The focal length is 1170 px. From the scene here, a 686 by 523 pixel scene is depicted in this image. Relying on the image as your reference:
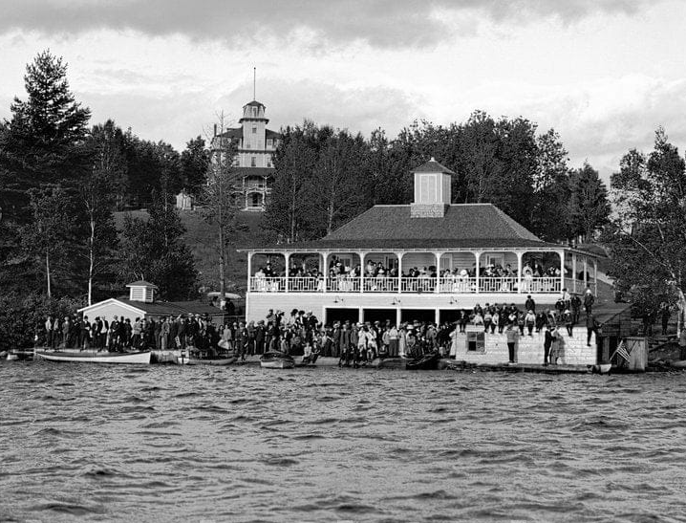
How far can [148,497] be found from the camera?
56.9ft

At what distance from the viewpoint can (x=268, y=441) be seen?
23.7 metres

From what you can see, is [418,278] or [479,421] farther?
[418,278]

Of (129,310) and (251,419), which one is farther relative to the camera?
(129,310)

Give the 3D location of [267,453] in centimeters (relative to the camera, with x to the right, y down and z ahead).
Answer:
(-141, 361, 2194)

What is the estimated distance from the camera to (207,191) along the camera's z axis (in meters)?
74.4

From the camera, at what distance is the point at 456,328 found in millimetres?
44324

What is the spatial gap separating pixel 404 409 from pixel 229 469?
10.2 meters

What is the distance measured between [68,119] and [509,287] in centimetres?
3351

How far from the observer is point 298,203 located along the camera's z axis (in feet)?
257

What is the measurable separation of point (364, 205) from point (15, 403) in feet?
161

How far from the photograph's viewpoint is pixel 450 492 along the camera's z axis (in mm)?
18028

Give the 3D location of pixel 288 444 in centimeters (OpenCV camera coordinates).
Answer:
(-110, 365, 2334)

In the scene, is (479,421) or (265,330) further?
(265,330)

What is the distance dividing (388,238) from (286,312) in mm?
6693

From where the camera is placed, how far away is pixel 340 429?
84.1 ft

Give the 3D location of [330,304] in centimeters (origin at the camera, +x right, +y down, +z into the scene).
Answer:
(-57, 189, 5124)

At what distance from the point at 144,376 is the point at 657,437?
21.3 metres

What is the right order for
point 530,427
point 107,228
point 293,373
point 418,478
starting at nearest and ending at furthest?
point 418,478
point 530,427
point 293,373
point 107,228

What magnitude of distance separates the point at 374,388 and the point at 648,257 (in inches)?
852

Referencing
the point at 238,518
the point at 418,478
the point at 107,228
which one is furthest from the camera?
the point at 107,228

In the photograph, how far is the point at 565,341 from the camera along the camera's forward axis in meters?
42.7

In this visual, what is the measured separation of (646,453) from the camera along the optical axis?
2264 centimetres
